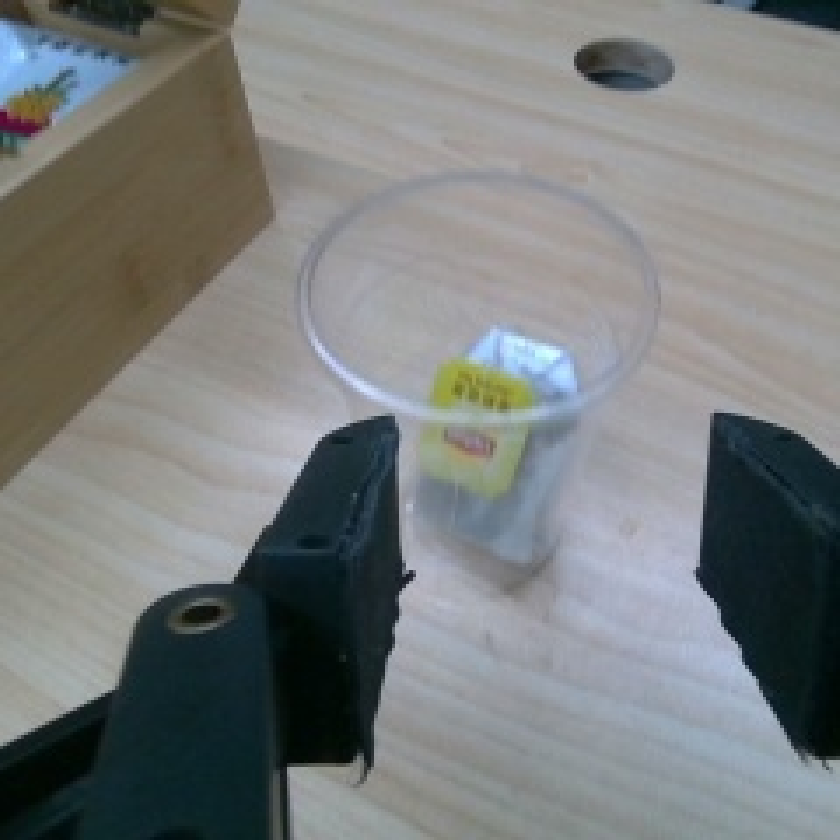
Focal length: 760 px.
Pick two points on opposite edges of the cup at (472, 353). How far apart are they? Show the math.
Real size ≈ 6.4 cm
Endpoints: (301, 275), (597, 411)
Apparent size = √((597 - 301)² + (411 - 275)²) = 326 px
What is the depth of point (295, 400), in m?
0.248
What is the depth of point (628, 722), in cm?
19.1
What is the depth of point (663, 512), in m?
0.227
